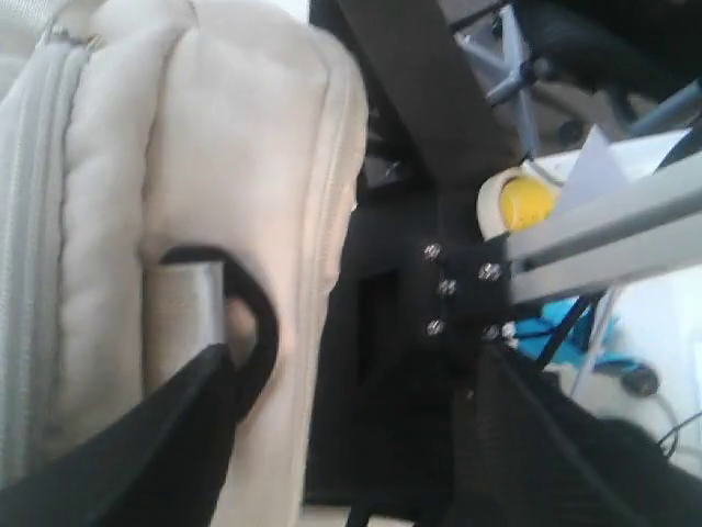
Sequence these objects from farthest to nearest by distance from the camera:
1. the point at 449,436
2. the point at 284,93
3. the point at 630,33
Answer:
the point at 630,33, the point at 449,436, the point at 284,93

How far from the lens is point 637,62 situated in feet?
3.13

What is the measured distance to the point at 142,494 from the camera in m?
0.07

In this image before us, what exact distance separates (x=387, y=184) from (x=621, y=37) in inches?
27.24

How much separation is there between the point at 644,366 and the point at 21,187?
1.593ft

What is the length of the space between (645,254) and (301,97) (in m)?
0.15

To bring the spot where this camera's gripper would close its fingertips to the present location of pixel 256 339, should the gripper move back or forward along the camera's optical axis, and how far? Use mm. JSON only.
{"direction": "forward", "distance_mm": 34}

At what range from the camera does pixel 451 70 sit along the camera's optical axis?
1.537 feet

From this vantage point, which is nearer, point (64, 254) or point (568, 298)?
point (64, 254)

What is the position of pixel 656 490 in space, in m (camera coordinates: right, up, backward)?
(0.037, -0.030, -0.066)

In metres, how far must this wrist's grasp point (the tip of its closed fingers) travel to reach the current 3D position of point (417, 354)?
0.23

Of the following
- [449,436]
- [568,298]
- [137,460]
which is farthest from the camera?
[449,436]

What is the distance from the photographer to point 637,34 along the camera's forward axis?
963 mm

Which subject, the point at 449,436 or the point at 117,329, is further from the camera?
the point at 449,436

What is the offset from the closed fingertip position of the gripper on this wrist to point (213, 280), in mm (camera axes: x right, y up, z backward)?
(-38, 21, -24)

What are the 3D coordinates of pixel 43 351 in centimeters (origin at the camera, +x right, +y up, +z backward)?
(-6.5, -2.4, -11.6)

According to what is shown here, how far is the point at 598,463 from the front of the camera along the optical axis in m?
0.07

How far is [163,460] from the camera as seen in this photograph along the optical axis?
0.08 m

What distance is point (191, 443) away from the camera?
9.1cm

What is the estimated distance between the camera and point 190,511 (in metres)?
0.09

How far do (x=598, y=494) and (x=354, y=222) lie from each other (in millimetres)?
499

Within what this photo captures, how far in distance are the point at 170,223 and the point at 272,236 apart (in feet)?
0.10

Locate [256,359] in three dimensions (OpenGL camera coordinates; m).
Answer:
(-0.026, -0.033, -0.150)

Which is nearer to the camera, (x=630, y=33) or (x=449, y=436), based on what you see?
(x=449, y=436)

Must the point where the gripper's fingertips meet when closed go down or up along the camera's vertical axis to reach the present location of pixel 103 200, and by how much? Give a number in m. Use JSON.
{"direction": "up", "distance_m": 0.041}

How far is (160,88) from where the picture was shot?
0.16 m

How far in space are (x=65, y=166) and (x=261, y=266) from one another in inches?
2.26
